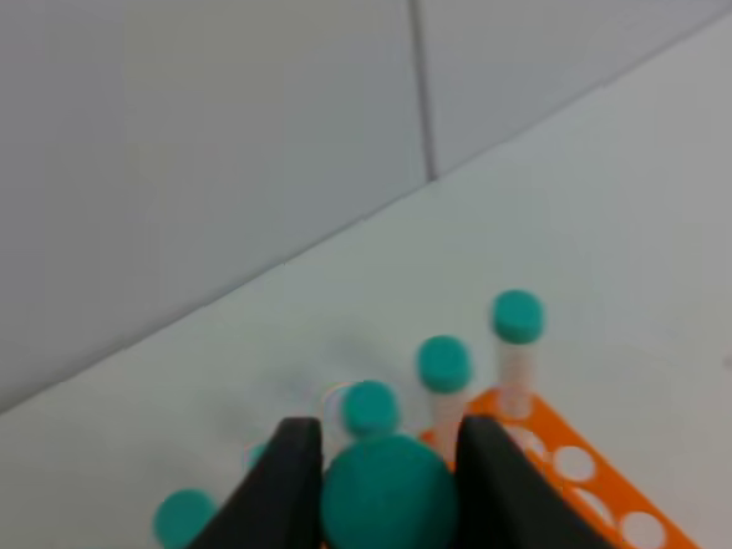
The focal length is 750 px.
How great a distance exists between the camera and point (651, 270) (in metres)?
0.462

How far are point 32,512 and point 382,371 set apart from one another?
19.0cm

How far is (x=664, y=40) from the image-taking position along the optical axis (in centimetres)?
62.9

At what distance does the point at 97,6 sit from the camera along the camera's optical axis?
33.6cm

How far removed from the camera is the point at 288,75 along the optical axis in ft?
1.375

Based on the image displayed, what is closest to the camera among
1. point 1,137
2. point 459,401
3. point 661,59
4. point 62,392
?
point 459,401

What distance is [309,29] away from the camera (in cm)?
41.2

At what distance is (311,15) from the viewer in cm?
40.8

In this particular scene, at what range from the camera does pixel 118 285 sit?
1.388 ft

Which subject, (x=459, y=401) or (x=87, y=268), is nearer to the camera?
(x=459, y=401)

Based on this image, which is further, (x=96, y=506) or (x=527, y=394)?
(x=96, y=506)

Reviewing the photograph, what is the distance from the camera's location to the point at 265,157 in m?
0.439

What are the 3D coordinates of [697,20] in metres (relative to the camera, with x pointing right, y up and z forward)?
(0.280, 0.214, 0.645)

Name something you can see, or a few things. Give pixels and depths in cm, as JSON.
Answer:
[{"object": "test tube", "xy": [389, 508], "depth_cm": 10.7}]

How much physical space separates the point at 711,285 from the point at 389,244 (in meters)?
0.197

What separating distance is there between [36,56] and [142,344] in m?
0.183

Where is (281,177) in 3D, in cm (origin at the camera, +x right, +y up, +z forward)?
(-5.0, 5.8, 45.4)

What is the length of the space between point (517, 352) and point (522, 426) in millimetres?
46
